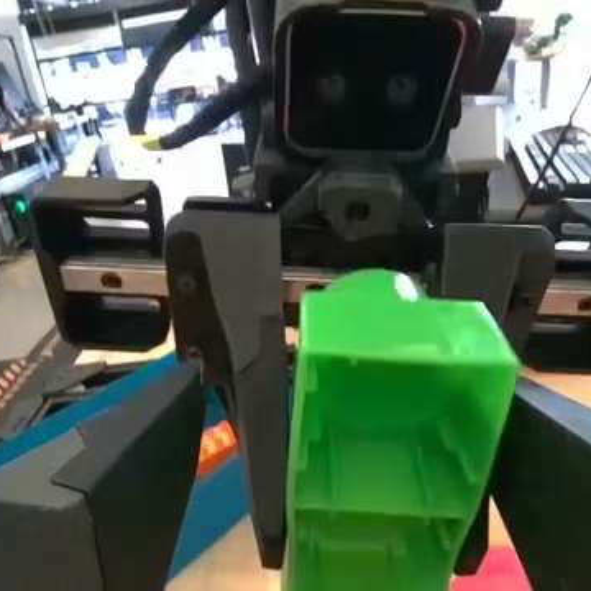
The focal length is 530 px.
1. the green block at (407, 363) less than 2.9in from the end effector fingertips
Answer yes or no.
Yes
